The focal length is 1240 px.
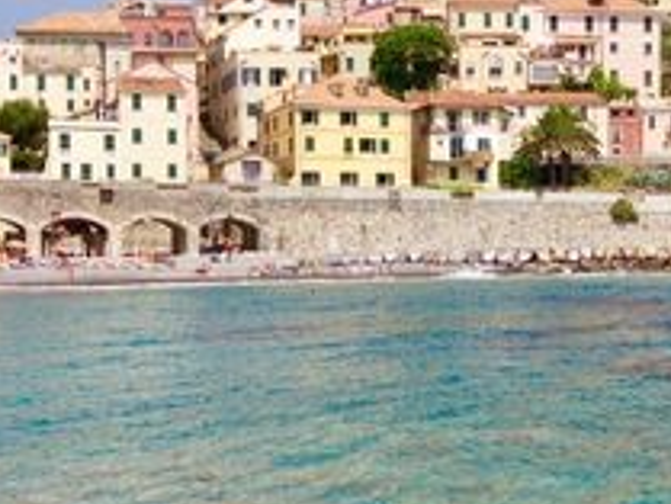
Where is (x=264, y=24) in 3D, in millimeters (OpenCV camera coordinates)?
(-4317, -14077, 76802)

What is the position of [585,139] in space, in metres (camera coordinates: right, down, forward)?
(13.40, -6.00, 65.81)

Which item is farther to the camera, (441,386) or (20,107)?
(20,107)

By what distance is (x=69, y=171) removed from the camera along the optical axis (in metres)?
62.4

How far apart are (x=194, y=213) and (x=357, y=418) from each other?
40497 mm

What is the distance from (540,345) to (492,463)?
14.3m

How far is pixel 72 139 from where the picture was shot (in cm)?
6249

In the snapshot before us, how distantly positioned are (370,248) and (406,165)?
21.6 ft

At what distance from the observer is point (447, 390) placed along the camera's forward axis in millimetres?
23120

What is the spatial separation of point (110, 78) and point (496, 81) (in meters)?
23.6

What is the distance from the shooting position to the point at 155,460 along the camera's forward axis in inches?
659

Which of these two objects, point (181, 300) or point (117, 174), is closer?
point (181, 300)

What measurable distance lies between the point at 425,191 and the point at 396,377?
124ft

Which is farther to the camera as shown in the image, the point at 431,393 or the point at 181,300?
the point at 181,300

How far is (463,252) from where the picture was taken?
204ft

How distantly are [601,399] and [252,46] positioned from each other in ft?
188

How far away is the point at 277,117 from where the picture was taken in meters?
67.5

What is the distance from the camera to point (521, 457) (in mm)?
16743

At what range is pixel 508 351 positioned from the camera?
2918 centimetres

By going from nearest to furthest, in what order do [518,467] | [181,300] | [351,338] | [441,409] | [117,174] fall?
[518,467], [441,409], [351,338], [181,300], [117,174]

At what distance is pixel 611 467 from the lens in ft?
52.6

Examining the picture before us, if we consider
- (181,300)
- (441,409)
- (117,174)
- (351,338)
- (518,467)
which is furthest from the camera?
(117,174)

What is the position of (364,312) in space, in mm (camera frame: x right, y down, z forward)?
(936, 1934, 39233)
